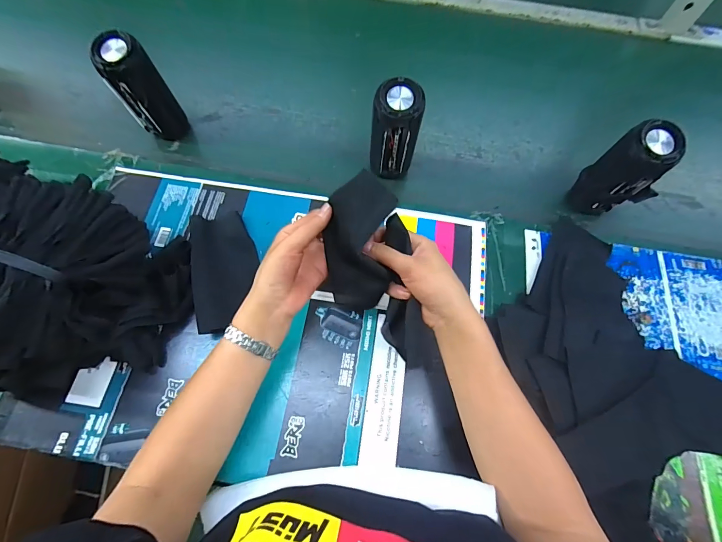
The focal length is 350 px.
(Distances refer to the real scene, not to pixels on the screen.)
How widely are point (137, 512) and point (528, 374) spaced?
0.40 meters

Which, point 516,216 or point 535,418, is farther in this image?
point 516,216

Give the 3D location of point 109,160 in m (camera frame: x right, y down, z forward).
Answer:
(-0.372, -0.163, 0.513)

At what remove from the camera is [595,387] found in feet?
1.28

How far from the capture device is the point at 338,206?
0.36m

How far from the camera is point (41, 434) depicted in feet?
1.25

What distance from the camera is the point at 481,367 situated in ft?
1.10

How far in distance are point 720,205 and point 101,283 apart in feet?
2.80

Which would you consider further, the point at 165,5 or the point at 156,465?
the point at 165,5

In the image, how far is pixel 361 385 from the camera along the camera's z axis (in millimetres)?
418

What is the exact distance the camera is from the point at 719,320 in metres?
0.46

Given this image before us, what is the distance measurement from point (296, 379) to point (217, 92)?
486mm

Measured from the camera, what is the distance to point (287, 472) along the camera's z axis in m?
0.37

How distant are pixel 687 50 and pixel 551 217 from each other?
486mm

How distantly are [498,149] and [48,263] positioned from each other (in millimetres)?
602

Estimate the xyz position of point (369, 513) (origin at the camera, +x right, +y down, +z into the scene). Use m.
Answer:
(0.006, 0.193, 0.275)

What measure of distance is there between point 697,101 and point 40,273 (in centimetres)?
93.5

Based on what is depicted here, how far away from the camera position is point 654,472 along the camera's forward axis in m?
0.39

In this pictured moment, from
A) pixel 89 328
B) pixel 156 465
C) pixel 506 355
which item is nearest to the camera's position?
pixel 156 465

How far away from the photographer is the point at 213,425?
1.092 ft

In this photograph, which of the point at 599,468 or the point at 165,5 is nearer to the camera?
the point at 599,468

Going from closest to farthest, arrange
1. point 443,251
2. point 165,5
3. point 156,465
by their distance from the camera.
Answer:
point 156,465, point 443,251, point 165,5

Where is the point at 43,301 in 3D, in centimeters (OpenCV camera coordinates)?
(-28.9, 2.8, 31.5)
